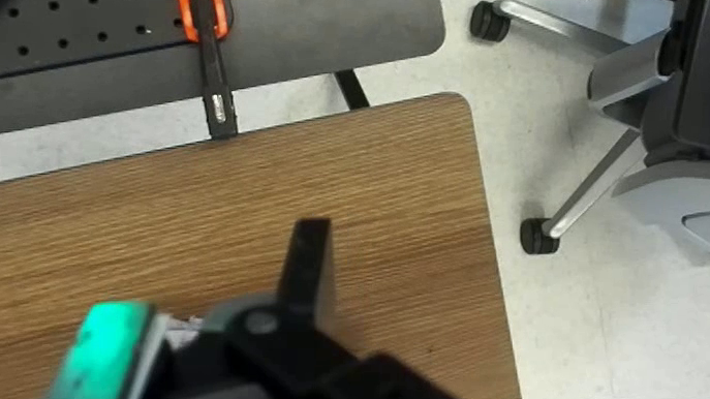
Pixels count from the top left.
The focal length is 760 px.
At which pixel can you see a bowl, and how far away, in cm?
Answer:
No bowl in this image
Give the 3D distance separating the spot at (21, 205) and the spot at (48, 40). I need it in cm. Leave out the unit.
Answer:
11.6
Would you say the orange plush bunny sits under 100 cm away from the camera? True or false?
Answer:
Not in frame
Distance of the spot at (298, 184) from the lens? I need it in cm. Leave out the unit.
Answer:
57.0
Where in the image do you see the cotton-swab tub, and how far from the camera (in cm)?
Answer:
Not found
